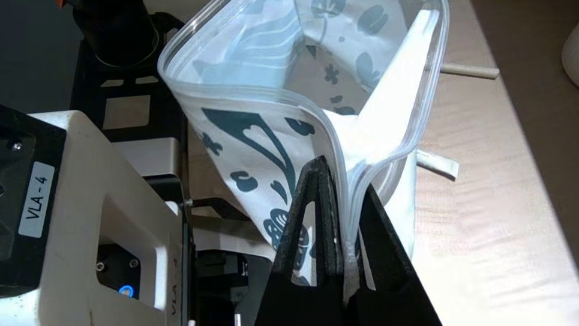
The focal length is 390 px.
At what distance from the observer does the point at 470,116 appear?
0.370 metres

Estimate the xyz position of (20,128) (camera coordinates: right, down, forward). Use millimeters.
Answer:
(-145, -18, 213)

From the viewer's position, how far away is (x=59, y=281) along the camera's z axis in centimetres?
20.5

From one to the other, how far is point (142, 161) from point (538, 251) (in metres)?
0.436

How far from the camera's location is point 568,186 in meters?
0.333

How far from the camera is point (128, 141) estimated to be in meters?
0.511

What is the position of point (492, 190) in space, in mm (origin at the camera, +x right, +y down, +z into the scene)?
(179, 24, 336)

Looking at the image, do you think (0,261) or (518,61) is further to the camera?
(518,61)

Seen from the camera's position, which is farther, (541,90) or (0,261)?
(541,90)

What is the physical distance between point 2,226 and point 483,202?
1.112ft

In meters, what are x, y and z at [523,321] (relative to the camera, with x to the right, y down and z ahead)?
(0.179, 0.121, 0.284)

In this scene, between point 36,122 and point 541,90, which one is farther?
point 541,90

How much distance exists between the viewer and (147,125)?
20.65 inches

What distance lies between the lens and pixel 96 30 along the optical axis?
0.498 meters

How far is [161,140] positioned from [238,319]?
473mm

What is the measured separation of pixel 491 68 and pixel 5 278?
1.384 ft

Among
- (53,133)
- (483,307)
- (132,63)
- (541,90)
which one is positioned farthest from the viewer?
(132,63)

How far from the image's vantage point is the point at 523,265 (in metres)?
0.304

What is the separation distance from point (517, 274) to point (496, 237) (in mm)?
33

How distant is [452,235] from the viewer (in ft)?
1.049

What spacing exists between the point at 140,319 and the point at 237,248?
1.845 feet

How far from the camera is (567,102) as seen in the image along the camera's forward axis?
1.217ft

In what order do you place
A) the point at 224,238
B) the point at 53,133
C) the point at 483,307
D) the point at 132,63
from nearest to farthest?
the point at 53,133 < the point at 483,307 < the point at 132,63 < the point at 224,238
